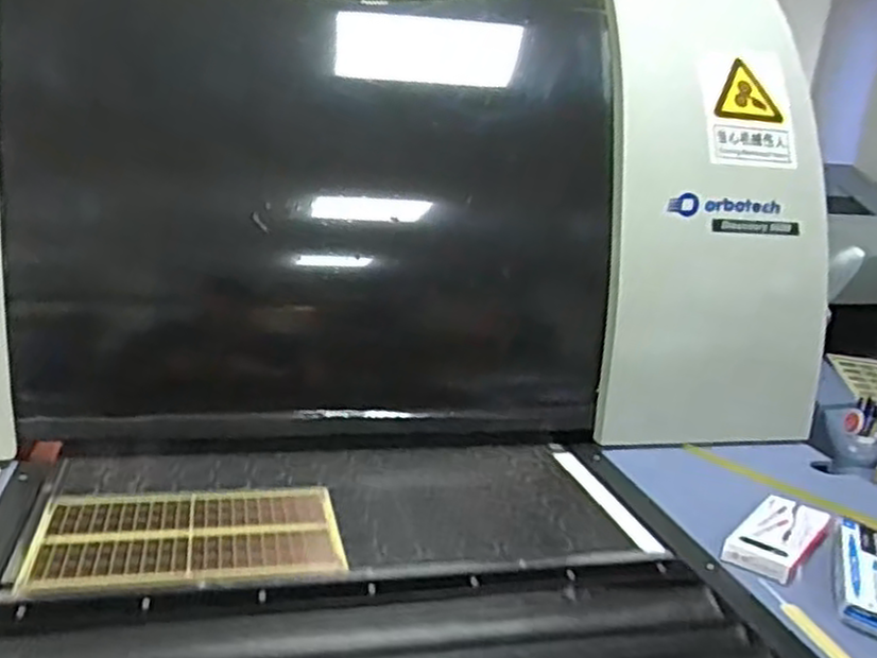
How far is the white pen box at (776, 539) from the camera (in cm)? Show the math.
Edge pixels: (720, 559), (831, 517)
True span ~ 13.9 cm
Span in pixels = sqrt((831 - 720)**2 + (559 - 517)**2) = 119 px
Focal length ~ 780 px
Depth = focal length * true span / span in pixels = 780 * 13.9 / 119 = 91.1 cm
